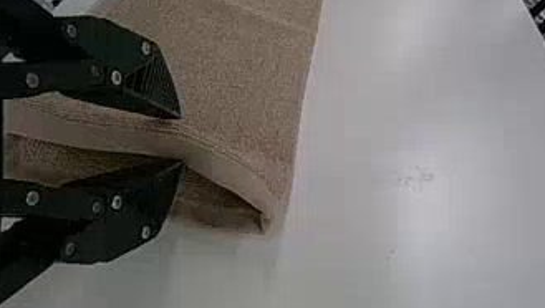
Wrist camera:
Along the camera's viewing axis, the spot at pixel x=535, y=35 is 21.7 inches out.
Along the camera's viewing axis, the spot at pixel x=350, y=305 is 8.4 inches out.
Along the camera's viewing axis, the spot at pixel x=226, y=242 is 8.3 inches out.
